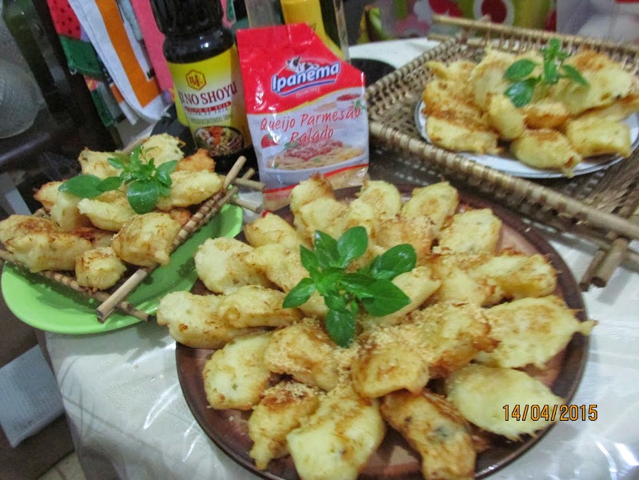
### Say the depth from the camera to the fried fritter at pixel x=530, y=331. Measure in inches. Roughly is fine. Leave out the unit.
15

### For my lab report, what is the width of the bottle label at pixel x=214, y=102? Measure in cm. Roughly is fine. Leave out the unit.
5

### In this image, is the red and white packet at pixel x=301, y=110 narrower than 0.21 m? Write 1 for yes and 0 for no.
1

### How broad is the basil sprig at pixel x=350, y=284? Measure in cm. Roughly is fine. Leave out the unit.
7

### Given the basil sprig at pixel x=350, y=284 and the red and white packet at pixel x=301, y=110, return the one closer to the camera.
basil sprig

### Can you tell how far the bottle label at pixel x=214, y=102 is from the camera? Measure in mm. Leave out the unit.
570

